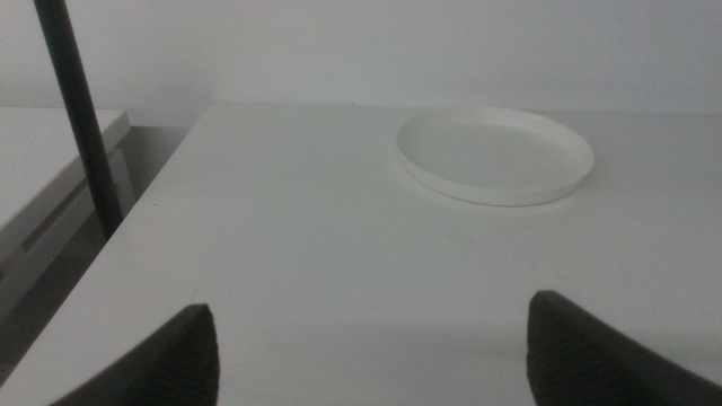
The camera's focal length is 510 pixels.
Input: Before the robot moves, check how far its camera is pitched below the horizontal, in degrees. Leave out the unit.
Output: 32
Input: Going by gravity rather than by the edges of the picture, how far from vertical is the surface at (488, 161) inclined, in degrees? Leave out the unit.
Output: 90
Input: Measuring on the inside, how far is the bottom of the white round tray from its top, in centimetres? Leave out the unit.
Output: 1.6
